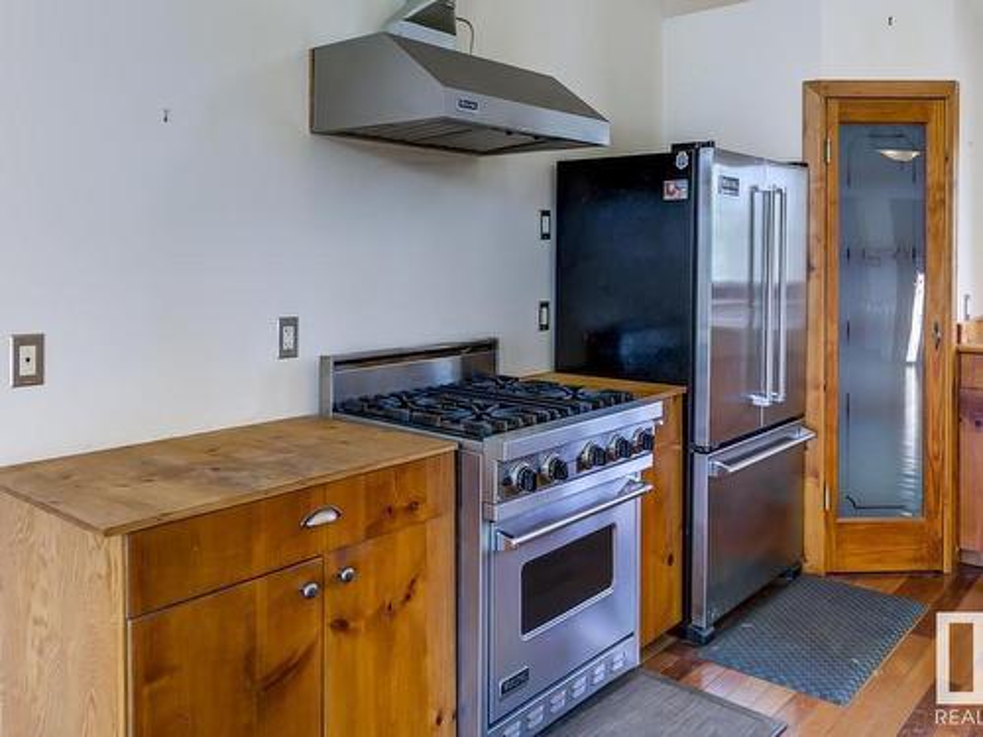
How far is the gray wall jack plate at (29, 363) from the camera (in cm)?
194.1
